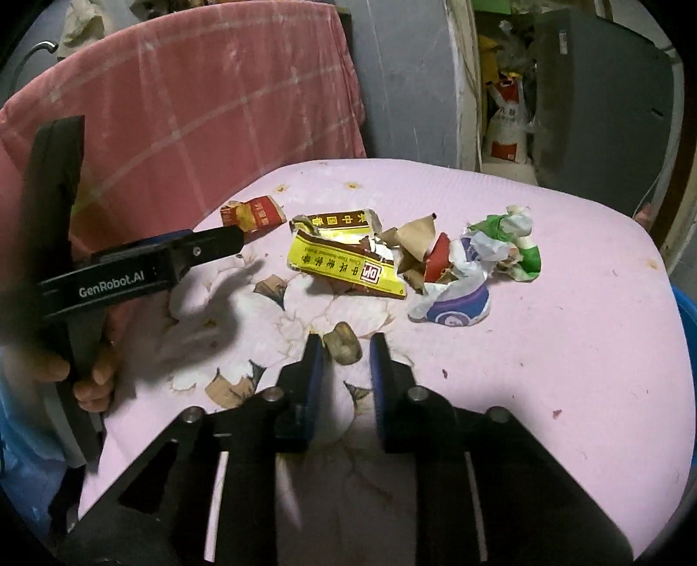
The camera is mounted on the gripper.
The range from the camera to the brown scrap is 118 mm.
The span of the brown scrap from edge to edge is 15 mm.
